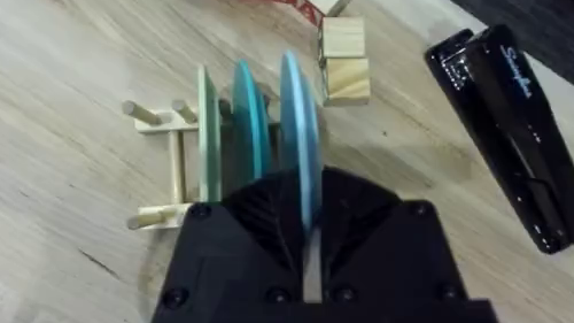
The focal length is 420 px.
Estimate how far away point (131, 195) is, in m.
0.30
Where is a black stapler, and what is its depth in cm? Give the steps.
Location: (510, 131)
Edge pixels: (483, 158), (553, 116)
Size in pixels = √((553 - 483)² + (158 - 116)²) = 82 px
Real size ≈ 6.1 cm
Distance from the camera = focal length · real size / size in pixels = 420 · 6.1 / 82 = 31.2 cm
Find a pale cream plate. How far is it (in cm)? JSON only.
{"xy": [206, 121], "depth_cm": 20.7}
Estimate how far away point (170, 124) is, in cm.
29.5
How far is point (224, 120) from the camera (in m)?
0.29
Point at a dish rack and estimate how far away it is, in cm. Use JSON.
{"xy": [177, 167], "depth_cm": 30.2}
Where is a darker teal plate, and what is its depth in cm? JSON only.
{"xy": [248, 115], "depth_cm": 21.6}
